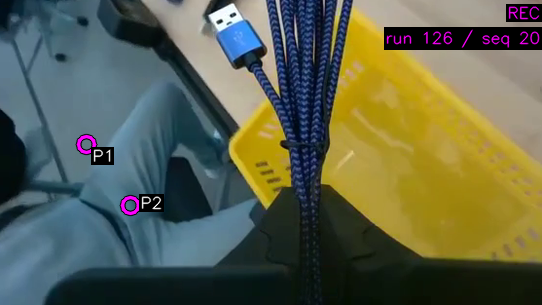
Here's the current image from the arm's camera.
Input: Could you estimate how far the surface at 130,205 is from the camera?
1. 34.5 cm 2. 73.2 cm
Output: 2. 73.2 cm
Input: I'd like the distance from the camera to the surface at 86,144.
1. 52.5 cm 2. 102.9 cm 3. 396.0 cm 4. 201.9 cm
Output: 4. 201.9 cm
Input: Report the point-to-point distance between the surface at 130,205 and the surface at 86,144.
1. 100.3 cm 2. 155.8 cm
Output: 2. 155.8 cm
